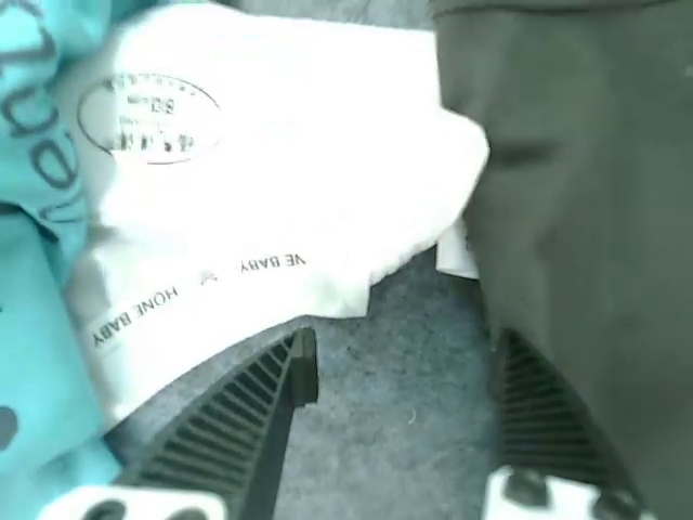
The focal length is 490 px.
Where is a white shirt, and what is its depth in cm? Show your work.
Position in the image: (271, 163)
Endpoints: (89, 237), (438, 82)
Span in the image = √((438 - 89)² + (237 - 82)²) = 382 px
Actual span ≈ 10.2 cm
Depth = focal length × actual span / span in the image = 490 × 10.2 / 382 = 13.1 cm
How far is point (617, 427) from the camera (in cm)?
15.0
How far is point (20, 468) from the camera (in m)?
0.115
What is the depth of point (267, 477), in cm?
9.2
